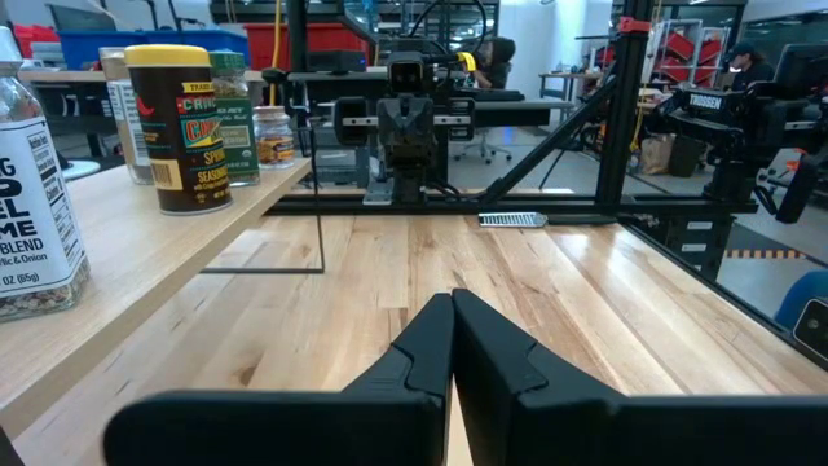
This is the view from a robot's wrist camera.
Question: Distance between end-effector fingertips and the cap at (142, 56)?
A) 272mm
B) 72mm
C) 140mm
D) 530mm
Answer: A

